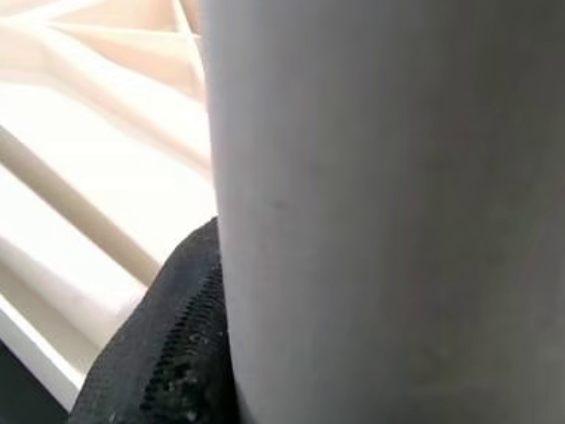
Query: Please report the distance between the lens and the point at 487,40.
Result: Approx. 4.6 cm.
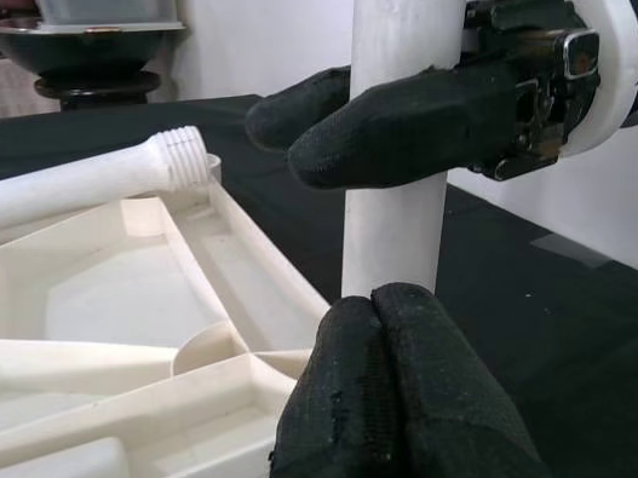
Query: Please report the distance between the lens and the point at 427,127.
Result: Approx. 13.3 cm.
